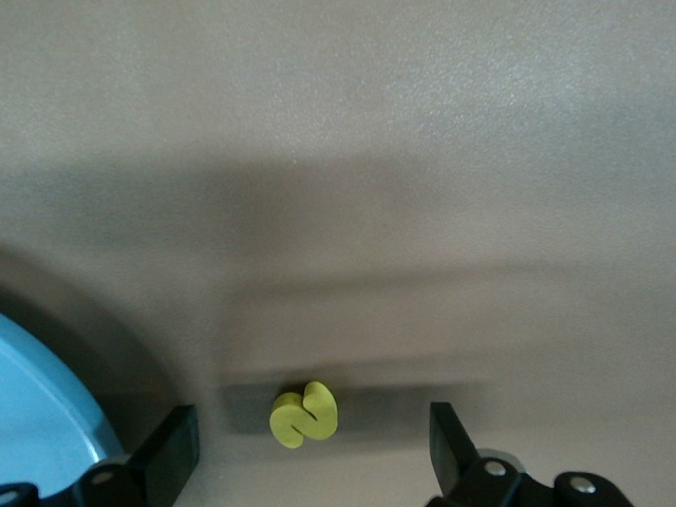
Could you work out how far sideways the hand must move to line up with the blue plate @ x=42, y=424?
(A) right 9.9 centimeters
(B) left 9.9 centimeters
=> B
